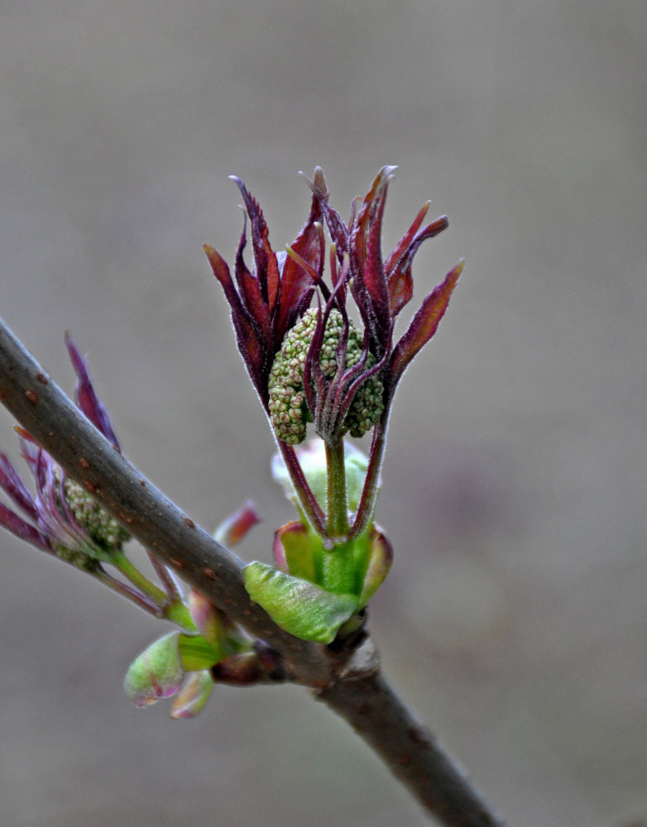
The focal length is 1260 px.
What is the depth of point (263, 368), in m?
0.128
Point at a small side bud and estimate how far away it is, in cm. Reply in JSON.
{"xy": [155, 671], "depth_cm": 13.6}
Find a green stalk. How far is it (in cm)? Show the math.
Location: (337, 493)
Edge pixels: (335, 444), (342, 542)
Span in the image = √((342 − 335)² + (542 − 444)²) = 98 px
Real span ≈ 1.0 cm
Depth = focal length × real span ÷ span in the image = 1260 × 1.0 ÷ 98 = 12.9 cm
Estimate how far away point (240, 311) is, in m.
0.126
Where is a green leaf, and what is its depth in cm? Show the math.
Location: (298, 603)
Edge pixels: (243, 576), (341, 623)
Span in the image = √((341 − 243)² + (623 − 576)²) = 109 px
Real span ≈ 1.1 cm
Depth = focal length × real span ÷ span in the image = 1260 × 1.1 ÷ 109 = 12.7 cm
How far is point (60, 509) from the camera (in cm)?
13.4
